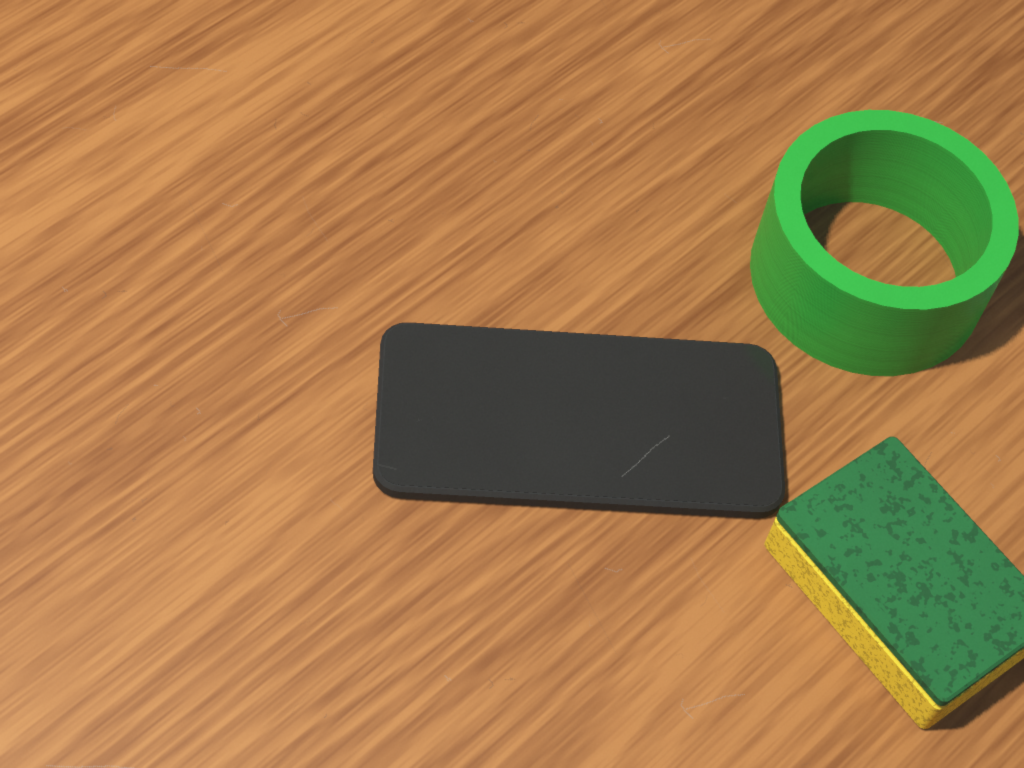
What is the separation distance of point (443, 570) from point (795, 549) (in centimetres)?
12.8

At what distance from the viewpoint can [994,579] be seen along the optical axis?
691 mm

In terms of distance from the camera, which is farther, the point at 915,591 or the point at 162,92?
the point at 162,92

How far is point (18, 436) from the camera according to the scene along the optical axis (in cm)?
71.7

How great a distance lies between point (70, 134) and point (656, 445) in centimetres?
27.5

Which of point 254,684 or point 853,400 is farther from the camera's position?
point 853,400

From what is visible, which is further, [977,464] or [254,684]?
[977,464]

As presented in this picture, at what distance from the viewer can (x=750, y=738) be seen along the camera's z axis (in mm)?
681

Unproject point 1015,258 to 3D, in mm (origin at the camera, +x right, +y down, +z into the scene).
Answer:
(210, -52, 804)

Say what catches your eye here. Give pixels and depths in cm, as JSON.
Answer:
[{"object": "phone", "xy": [578, 421], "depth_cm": 73.3}]

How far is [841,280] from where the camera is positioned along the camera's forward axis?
0.730 m

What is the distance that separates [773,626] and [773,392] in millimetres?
96

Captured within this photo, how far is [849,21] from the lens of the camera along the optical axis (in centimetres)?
86.5

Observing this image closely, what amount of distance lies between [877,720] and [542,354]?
0.187 m

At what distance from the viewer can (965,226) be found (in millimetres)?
781

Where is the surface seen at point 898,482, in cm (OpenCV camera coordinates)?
(14.2, 3.6, 70.8)

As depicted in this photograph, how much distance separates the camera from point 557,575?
2.321 ft

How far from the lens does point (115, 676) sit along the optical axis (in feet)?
2.203
